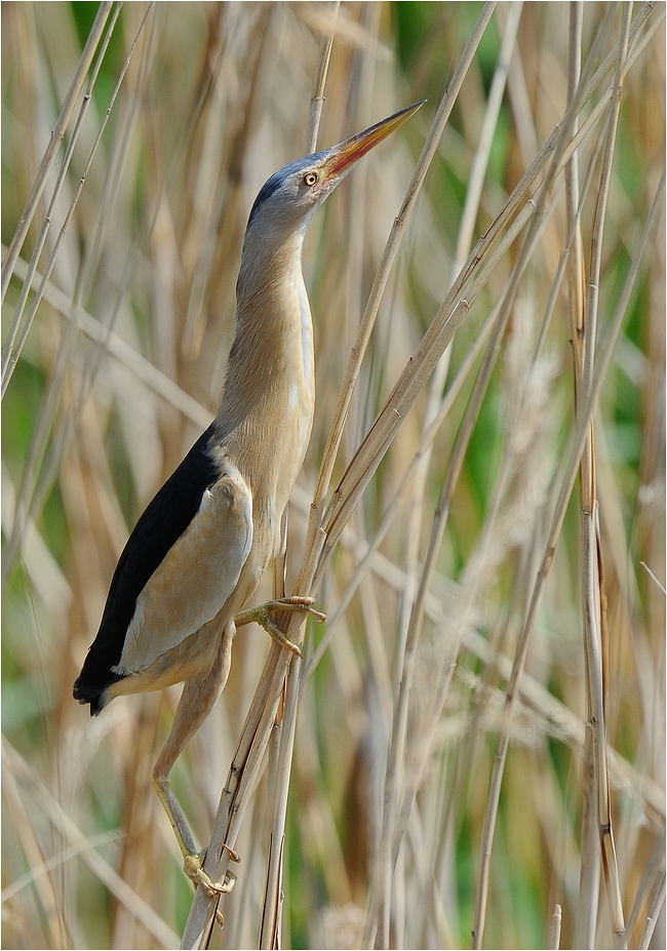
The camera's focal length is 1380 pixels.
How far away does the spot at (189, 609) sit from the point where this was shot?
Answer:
59.5 cm
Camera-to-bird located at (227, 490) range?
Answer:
58.0 cm
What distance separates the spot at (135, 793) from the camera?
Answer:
69.3 cm
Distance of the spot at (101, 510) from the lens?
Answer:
73.9 cm
